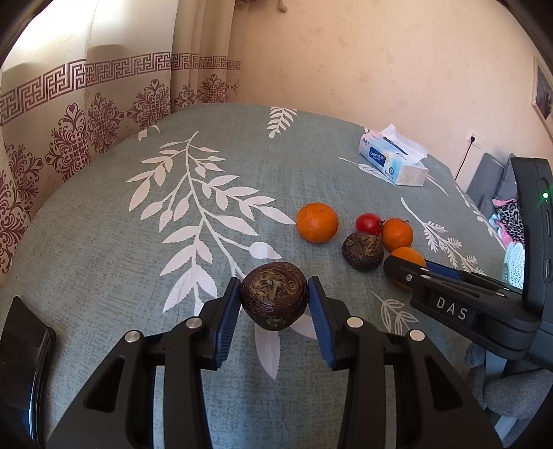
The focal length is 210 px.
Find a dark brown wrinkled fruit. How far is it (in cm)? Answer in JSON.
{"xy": [274, 299], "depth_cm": 10.5}
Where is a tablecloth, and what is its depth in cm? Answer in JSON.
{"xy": [103, 242], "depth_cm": 15.1}
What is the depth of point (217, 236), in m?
0.188
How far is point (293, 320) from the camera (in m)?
0.109
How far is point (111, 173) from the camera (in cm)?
21.7
